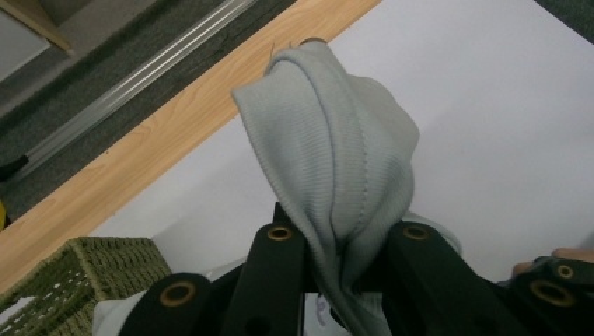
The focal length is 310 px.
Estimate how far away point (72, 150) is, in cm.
112.5
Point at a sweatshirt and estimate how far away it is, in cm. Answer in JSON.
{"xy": [343, 182], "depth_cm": 7.8}
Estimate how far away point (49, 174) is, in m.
1.12
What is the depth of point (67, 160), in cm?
112.0
